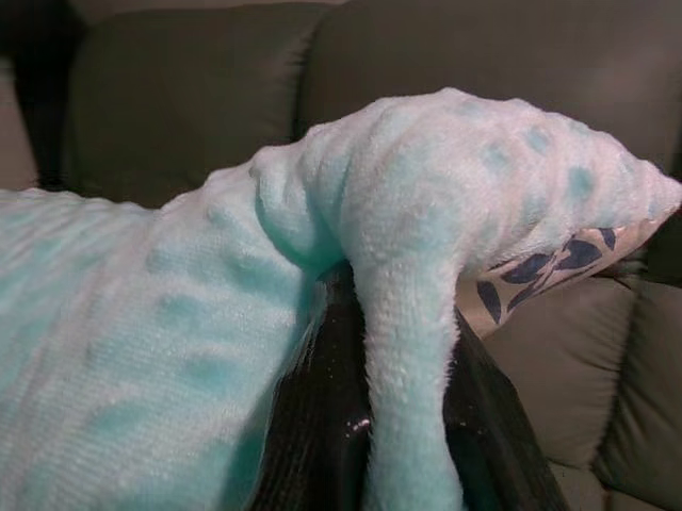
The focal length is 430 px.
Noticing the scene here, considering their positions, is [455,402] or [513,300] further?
[513,300]

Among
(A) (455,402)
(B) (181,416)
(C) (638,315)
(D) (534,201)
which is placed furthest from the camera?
(C) (638,315)

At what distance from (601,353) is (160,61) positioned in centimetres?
85.0

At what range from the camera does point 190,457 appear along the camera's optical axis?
0.078m

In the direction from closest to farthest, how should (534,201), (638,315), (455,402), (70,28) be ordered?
(455,402) → (534,201) → (638,315) → (70,28)

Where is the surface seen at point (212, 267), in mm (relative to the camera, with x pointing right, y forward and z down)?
(-33, 108, 5)

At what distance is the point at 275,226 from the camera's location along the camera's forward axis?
4.34 inches

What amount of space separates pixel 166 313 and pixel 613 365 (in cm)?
58.8

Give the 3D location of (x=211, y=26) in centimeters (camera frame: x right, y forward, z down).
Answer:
(-23.9, 78.4, -40.7)

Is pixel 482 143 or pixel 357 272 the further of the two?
pixel 482 143

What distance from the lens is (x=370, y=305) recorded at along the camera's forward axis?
68 mm

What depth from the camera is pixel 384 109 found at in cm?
11.2

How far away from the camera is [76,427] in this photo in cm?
8.2

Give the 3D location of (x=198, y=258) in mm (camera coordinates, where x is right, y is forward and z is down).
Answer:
(-37, 110, 2)

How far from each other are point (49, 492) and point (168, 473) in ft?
0.068

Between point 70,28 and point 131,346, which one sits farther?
point 70,28

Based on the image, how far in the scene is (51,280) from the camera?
13.0 centimetres

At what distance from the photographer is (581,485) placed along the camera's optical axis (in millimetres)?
530

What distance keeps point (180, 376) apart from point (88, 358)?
0.023 m

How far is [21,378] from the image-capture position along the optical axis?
0.102 m

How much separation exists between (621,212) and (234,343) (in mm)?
118

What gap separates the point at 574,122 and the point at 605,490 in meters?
0.573

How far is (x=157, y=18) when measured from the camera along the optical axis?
811 millimetres
